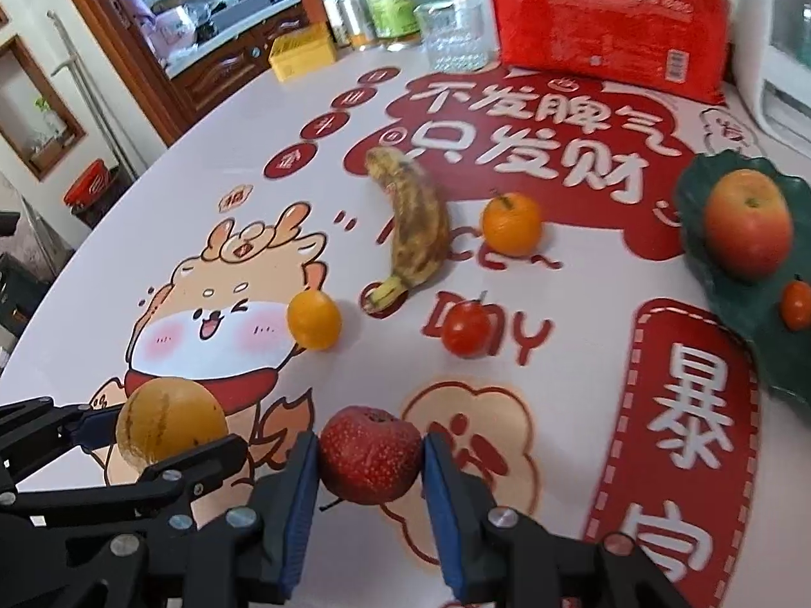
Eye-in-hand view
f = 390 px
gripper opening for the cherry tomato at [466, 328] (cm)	2.7
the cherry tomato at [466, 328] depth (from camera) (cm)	19.1
